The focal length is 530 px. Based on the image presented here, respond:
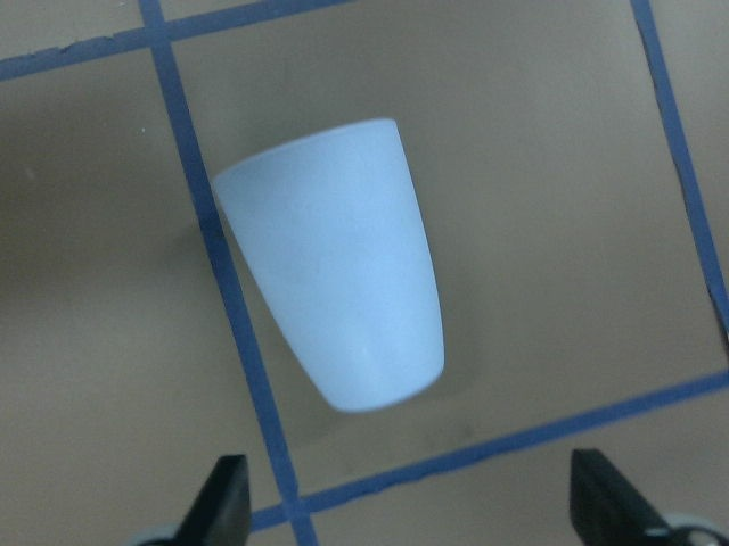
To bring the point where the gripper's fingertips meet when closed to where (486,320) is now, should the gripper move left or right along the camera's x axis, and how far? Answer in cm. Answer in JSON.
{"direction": "right", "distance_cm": 4.8}

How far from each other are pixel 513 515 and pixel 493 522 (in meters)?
0.010

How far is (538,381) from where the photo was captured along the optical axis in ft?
0.873

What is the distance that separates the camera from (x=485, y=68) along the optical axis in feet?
0.858

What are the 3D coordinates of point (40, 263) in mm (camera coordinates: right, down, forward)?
(-155, -5, 251)

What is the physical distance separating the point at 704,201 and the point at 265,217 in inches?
8.69

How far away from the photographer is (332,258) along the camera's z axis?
8.12 inches

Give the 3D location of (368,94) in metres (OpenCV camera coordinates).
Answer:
(0.001, -0.087, 0.259)

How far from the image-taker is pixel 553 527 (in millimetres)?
268

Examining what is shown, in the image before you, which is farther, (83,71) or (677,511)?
(677,511)

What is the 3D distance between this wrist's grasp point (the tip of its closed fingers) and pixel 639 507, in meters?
0.067

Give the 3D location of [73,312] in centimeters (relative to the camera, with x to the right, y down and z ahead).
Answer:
(-14.0, 1.9, 25.2)

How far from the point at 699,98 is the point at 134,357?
309mm

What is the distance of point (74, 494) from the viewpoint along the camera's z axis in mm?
252

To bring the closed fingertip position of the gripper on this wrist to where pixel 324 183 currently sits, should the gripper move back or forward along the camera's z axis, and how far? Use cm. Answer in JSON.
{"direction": "forward", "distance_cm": 4.3}

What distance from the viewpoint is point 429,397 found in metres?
0.263

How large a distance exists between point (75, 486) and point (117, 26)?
22.1 centimetres

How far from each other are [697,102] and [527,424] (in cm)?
18.5

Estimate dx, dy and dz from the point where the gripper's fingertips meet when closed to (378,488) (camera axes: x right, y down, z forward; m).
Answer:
(-0.006, 0.049, 0.102)

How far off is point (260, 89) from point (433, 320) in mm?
138

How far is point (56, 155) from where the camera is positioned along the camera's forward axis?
25.1 centimetres

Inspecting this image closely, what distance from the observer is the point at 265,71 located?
25.6 centimetres

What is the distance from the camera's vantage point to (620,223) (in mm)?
267
